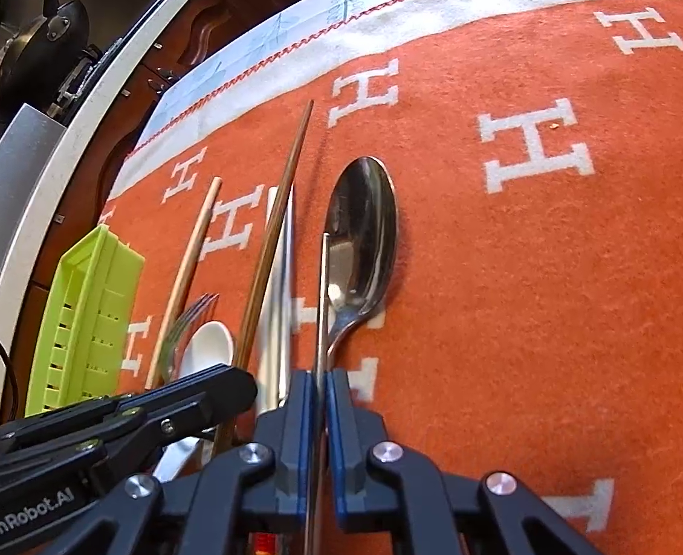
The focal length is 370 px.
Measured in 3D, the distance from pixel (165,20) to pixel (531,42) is 660 millimeters.
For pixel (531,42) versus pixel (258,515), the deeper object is pixel (531,42).
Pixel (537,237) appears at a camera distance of 120 millimeters.
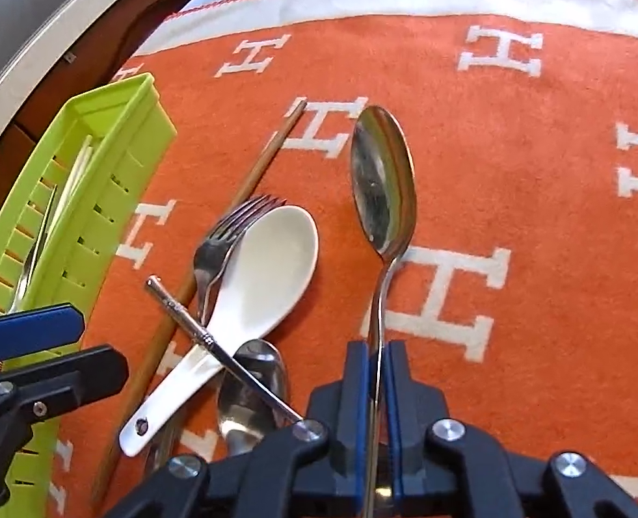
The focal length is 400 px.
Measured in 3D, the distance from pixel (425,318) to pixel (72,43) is 442 millimeters.
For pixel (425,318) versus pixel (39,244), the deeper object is pixel (39,244).
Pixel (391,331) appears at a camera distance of 142 millimeters.
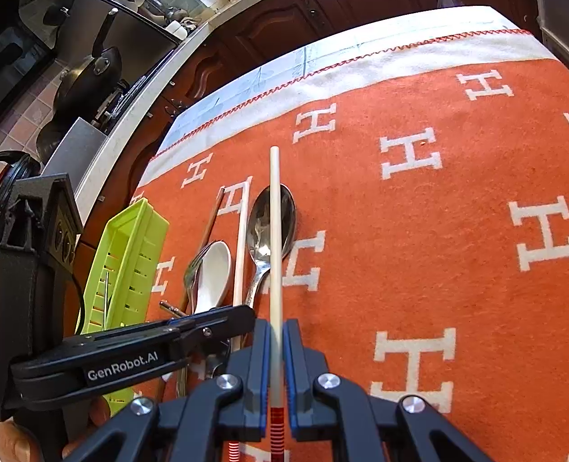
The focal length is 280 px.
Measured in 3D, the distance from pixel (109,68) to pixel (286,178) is 742 millimeters.
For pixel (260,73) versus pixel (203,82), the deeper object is pixel (203,82).
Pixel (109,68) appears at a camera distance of 578 millimeters.
